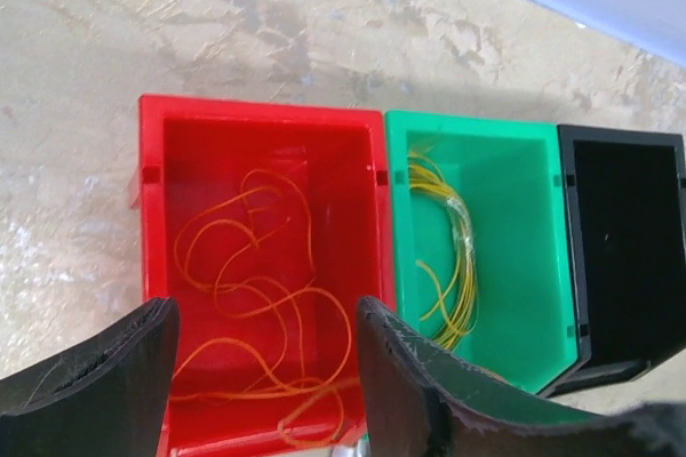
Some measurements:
Question: With the gripper at the image centre, which of its sides is more likely to bump the black bin at [624, 174], left or right?
A: right
B: left
Answer: A

Question: To drag the green bin at [494, 157] toward the middle of the image, which side of it do you hold, left or right?
A: left
B: right
Answer: A

Question: Would panning the wrist camera slightly right bring the green bin at [494, 157] nearer the image centre?
A: yes
B: no
Answer: A

